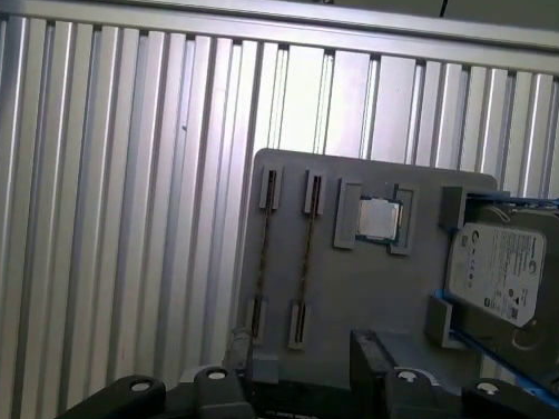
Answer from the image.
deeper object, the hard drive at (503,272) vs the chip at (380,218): chip
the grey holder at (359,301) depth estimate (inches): 14.7
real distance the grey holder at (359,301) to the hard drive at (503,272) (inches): 4.8
